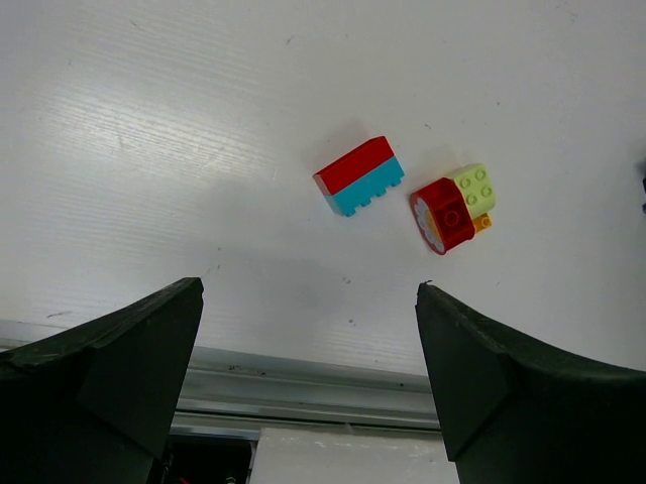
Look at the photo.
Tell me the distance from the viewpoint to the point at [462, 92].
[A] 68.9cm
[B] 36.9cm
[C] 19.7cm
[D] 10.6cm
B
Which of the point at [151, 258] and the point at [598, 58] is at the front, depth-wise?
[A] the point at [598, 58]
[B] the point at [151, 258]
B
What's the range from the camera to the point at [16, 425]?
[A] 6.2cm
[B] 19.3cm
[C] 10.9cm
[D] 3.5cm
A
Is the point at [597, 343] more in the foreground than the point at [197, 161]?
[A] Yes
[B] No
B
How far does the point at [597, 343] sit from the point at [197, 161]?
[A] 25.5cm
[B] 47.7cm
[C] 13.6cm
B
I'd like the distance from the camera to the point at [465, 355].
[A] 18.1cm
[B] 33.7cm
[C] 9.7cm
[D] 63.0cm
C
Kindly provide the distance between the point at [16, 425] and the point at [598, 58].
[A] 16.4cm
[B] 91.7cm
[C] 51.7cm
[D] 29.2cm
C
